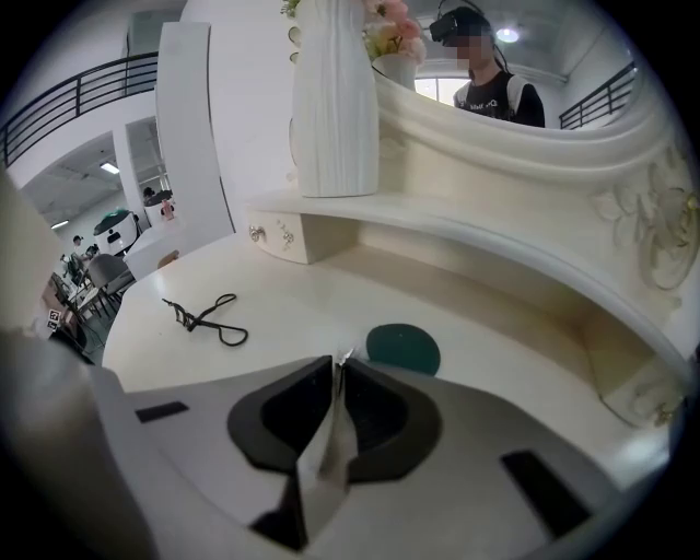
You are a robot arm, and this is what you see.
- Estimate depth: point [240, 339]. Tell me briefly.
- About 128 mm from the camera.
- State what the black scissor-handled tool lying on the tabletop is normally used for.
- Curling eyelashes
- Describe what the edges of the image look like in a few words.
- Dark, rounded fisheye vignetting
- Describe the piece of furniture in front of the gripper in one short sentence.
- It is a cream-white vanity table with a mirror and a raised shelf.
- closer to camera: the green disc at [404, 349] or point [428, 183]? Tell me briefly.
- Looks like the green disc at [404, 349].
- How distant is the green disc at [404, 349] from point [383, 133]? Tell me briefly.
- About 236 mm apart.
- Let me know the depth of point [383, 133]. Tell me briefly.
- Point [383, 133] sits about 162 mm away.
